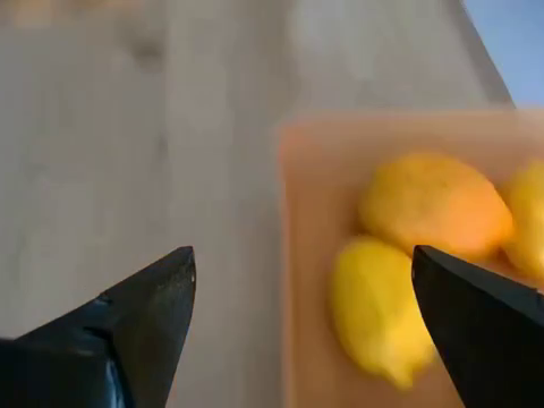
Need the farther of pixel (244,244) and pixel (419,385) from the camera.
Pixel (244,244).
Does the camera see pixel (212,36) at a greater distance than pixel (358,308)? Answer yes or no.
Yes.
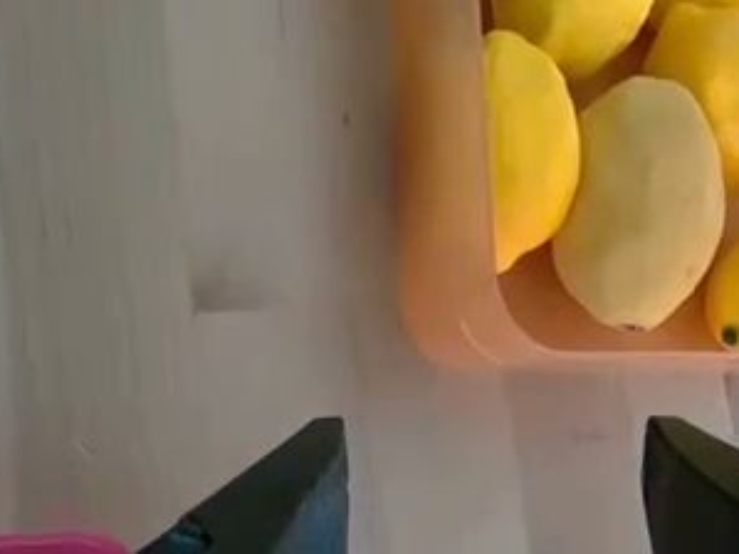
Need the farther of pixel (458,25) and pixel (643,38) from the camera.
Pixel (643,38).
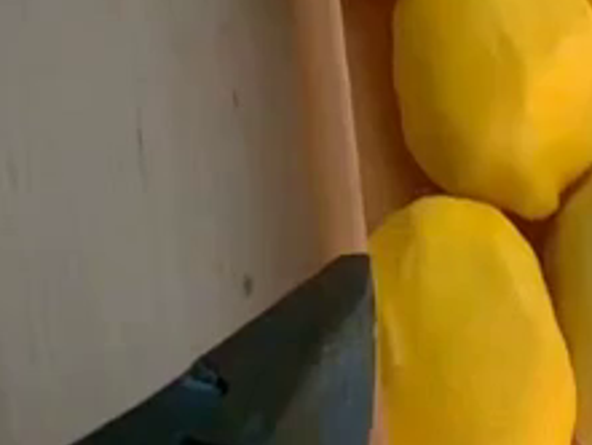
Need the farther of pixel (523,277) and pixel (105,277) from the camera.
Pixel (105,277).
